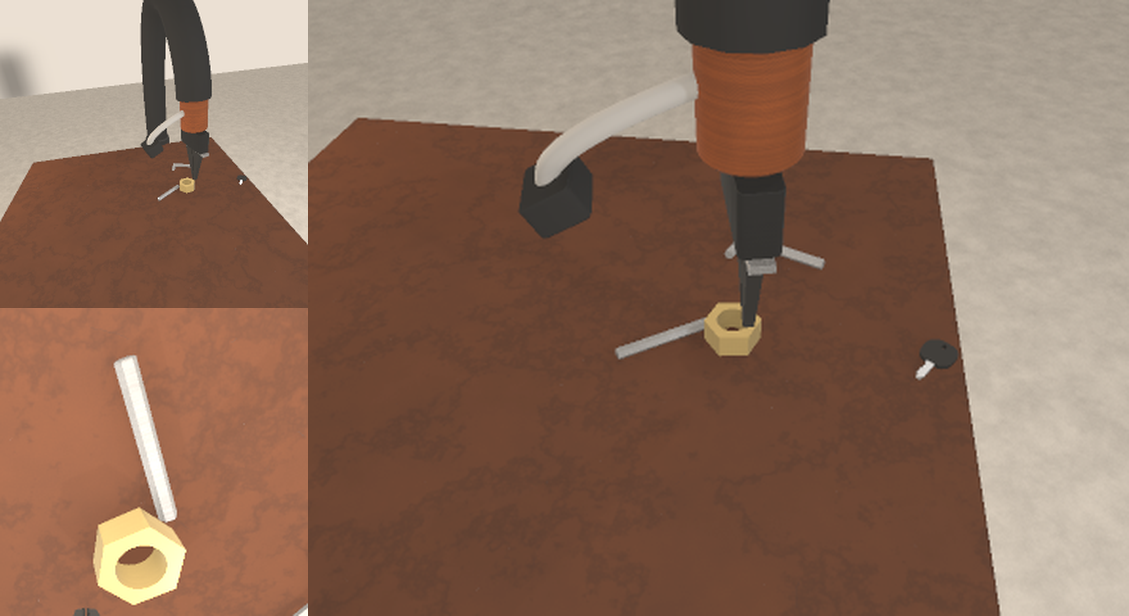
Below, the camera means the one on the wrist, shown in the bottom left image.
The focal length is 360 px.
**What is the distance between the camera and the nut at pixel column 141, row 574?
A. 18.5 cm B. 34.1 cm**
A

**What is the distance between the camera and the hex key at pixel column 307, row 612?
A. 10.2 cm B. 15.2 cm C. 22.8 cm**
C

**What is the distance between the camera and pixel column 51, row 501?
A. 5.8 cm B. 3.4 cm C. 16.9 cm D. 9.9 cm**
C

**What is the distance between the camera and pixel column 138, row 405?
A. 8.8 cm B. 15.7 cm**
B

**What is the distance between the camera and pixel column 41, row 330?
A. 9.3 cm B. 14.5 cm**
B

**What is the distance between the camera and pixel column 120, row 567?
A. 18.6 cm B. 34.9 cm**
A

